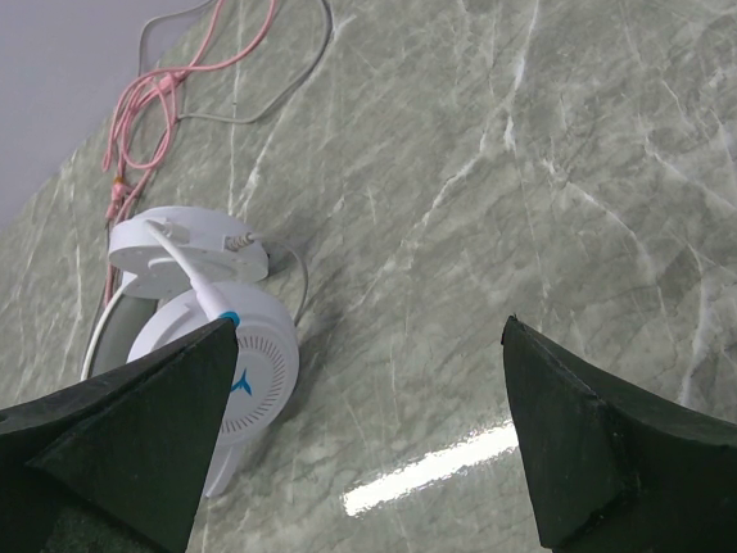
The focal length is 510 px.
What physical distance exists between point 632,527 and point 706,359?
16.1cm

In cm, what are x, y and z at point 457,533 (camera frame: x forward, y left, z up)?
(23.8, -4.2, -12.2)

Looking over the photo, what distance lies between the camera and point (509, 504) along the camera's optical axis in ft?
0.746

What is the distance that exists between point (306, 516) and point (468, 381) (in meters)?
0.126

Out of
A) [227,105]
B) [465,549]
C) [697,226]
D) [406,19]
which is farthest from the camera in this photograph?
[227,105]

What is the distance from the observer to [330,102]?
38.2 cm

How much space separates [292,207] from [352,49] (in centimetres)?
13.1

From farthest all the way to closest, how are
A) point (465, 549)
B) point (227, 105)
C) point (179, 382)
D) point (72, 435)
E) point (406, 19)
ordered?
point (227, 105) → point (406, 19) → point (465, 549) → point (179, 382) → point (72, 435)

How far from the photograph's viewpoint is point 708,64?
22.7 centimetres

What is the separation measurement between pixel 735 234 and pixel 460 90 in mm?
174

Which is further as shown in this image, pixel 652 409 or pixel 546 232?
pixel 546 232

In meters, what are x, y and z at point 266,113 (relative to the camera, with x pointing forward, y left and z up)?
(0.428, 0.086, 0.138)

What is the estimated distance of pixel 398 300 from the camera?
11.59 inches

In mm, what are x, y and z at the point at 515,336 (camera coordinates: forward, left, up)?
(135, -40, -16)

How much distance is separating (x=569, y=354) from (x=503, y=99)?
216mm

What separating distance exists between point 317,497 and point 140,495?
215mm

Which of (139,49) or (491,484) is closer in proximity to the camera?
(491,484)

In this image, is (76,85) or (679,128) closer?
(679,128)

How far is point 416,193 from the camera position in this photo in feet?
1.011

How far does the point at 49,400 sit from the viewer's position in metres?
0.090

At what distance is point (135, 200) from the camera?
522mm

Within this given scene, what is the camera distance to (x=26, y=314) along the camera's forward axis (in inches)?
24.12

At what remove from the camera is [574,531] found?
9.2 centimetres
